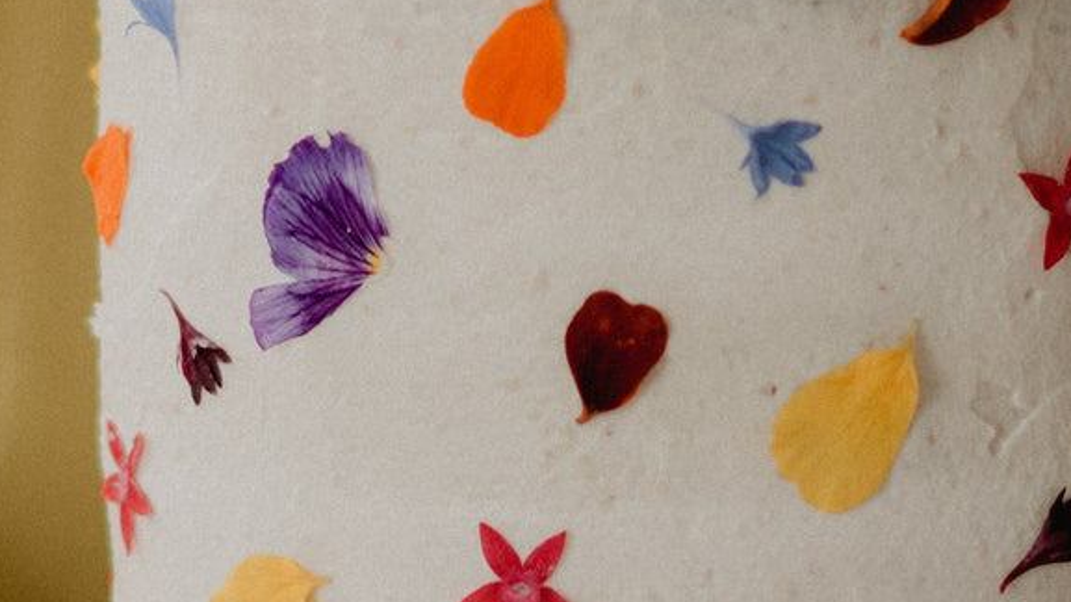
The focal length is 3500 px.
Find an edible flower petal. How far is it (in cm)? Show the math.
Location: (316, 236)
Edge pixels: (277, 344), (342, 132)
Size in pixels = sqrt((342 - 277)^2 + (344 - 132)^2) = 222 px
Physical size ≈ 2.9 cm
Distance from the camera = focal length * physical size / size in pixels = 3500 * 2.9 / 222 = 45.7 cm
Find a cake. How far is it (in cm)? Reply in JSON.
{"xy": [689, 305], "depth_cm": 45.0}
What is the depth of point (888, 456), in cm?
45.4
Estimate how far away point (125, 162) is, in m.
0.49
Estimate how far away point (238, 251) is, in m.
0.47
